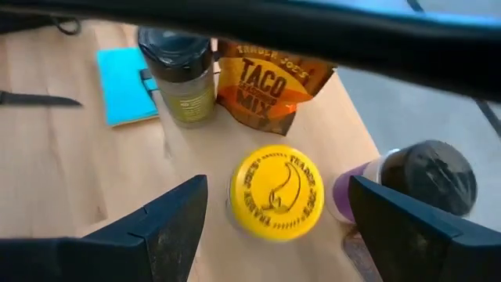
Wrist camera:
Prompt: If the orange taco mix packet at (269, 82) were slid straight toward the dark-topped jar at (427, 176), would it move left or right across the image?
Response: right

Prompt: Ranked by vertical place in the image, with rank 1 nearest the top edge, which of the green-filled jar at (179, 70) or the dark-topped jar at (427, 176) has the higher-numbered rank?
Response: the dark-topped jar

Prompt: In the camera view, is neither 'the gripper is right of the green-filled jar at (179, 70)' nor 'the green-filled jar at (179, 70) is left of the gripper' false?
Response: yes

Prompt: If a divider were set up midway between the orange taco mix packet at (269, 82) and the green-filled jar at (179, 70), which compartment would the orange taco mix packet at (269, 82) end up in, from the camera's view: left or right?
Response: right

